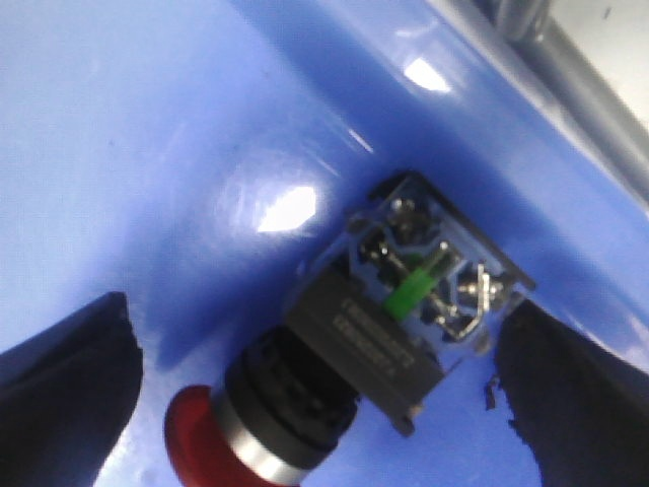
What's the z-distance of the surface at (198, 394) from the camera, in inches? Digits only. 4.4
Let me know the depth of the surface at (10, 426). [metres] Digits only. 0.062
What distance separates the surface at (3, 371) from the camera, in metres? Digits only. 0.067
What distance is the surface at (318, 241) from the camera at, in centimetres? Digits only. 12.8
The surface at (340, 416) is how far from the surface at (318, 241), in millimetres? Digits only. 43
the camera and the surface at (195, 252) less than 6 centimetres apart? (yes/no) No
